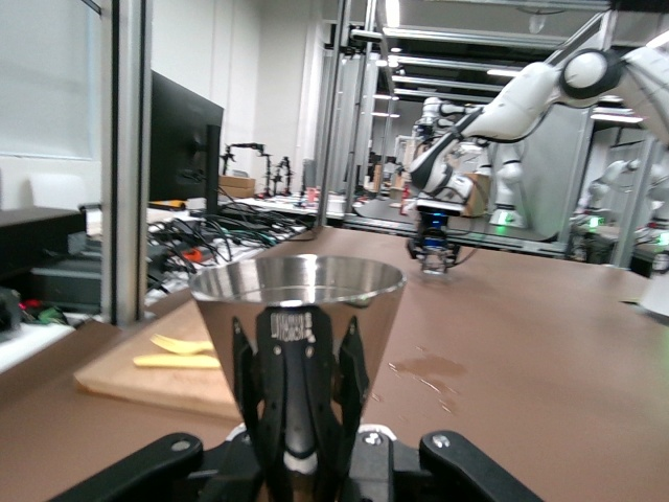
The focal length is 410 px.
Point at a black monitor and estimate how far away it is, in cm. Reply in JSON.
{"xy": [186, 120], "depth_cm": 115.1}
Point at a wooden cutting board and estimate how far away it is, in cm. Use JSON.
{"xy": [201, 391], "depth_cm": 38.5}
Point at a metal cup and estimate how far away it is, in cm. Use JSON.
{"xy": [298, 324], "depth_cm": 7.3}
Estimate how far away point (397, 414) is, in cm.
41.5
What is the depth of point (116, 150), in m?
0.48
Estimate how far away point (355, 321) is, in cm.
7.8
